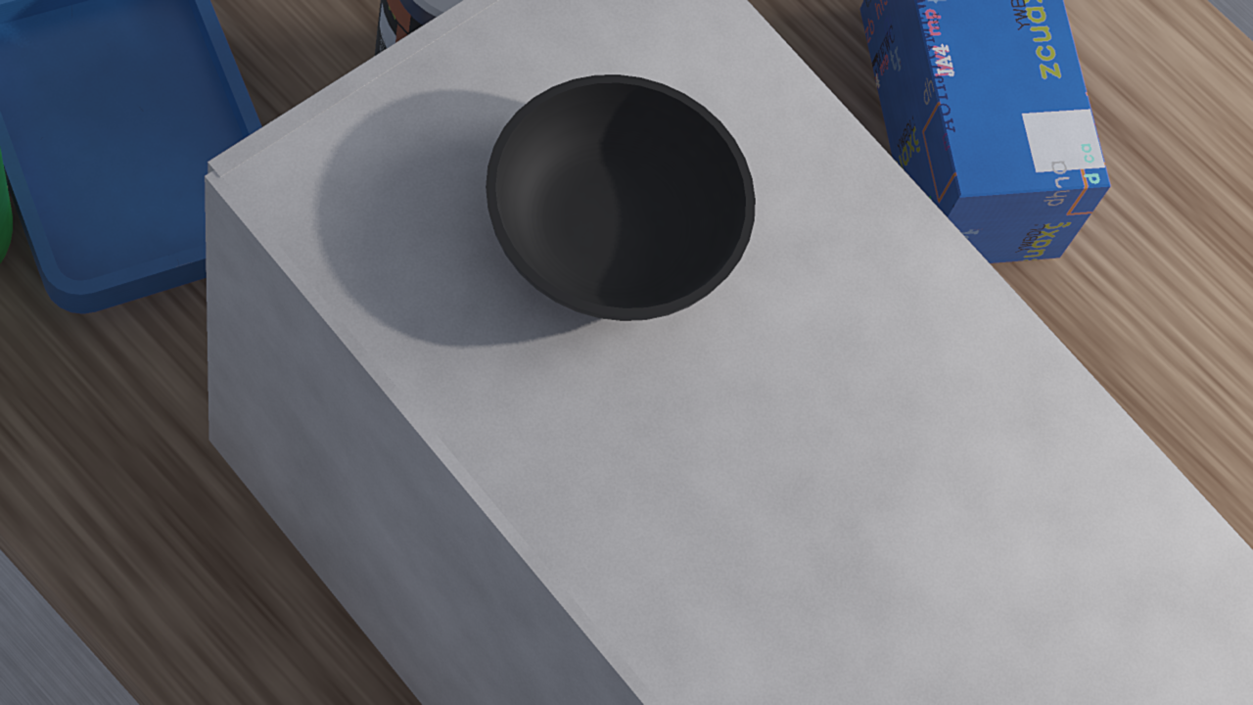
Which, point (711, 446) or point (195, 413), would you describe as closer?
point (711, 446)

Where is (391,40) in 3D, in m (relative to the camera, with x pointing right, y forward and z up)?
(-0.091, 0.948, 0.121)

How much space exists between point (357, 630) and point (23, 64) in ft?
0.897

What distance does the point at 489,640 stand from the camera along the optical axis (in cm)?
79.1

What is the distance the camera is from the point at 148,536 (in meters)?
0.927

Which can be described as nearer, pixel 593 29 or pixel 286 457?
pixel 593 29

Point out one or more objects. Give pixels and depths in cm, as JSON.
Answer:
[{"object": "bowl", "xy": [620, 197], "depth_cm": 76.0}]

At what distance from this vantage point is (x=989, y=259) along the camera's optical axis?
1.024m

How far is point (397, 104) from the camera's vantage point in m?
0.767

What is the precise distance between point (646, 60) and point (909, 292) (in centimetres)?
11.3

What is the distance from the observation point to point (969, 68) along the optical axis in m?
0.985

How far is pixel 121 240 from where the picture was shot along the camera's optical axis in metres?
0.970

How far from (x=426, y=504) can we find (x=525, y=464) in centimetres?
5.0

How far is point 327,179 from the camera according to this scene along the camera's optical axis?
0.752m

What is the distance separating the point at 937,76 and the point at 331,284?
33.6cm

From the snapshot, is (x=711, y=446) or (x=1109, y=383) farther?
(x=1109, y=383)

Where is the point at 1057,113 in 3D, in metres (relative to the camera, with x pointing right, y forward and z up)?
(0.173, 0.983, 0.096)

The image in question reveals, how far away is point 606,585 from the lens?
71.3 cm
